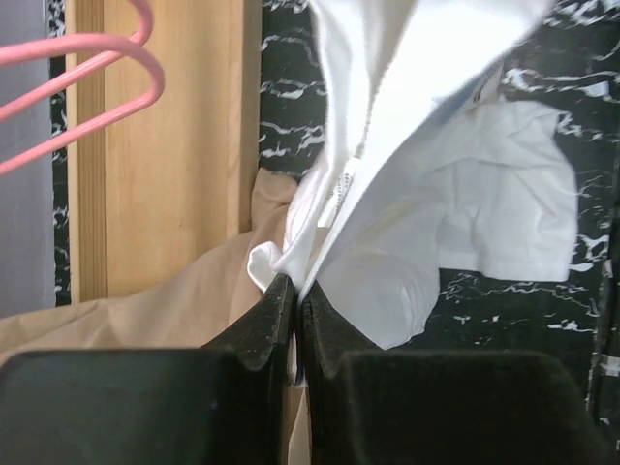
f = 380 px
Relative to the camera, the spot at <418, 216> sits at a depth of 398 millimetres.
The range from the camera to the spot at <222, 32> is 459 millimetres.
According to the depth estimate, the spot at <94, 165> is 500 millimetres from the camera.
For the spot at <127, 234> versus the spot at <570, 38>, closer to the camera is the spot at <570, 38>.
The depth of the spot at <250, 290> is 380 millimetres.
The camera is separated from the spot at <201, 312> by 391 millimetres.
